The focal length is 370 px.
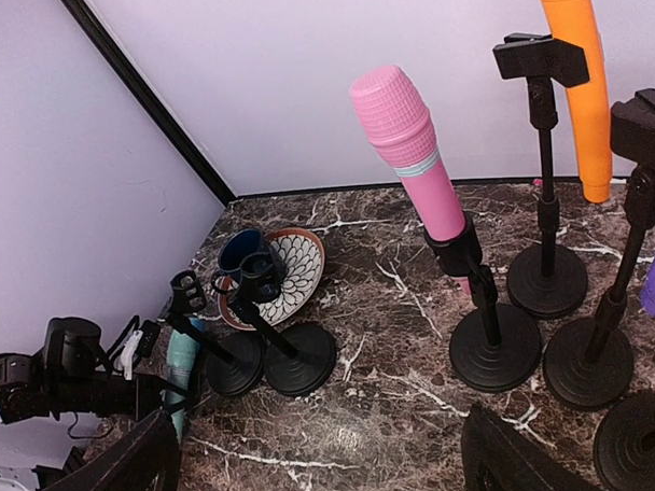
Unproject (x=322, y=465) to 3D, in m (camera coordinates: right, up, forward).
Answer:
(-0.005, -0.264, 0.389)

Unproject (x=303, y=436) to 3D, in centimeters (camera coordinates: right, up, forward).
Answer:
(-3.0, -24.3, 42.6)

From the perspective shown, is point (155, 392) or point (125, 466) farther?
point (155, 392)

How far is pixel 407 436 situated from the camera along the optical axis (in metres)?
0.373

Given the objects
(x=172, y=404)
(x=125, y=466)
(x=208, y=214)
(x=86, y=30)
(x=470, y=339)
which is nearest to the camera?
(x=125, y=466)

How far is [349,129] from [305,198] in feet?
0.622

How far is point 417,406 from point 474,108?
1.395 ft

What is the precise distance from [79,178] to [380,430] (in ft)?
2.313

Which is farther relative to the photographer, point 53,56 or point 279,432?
point 53,56

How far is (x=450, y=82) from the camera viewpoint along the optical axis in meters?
0.484

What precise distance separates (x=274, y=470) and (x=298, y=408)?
0.090m

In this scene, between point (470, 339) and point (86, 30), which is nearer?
point (470, 339)

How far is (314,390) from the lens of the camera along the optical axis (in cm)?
46.5

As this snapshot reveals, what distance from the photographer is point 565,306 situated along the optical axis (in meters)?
0.370

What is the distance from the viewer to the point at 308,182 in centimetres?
79.4

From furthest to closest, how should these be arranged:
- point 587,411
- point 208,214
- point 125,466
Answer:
point 208,214 → point 587,411 → point 125,466

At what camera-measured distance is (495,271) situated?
0.461 m

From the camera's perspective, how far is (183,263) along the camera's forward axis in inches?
33.53

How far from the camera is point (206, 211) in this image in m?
0.909

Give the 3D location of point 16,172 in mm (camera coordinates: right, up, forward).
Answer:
(-578, 137, 508)

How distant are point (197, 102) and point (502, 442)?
0.797m

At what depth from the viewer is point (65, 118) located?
582 millimetres

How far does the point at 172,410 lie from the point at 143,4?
70.9 cm
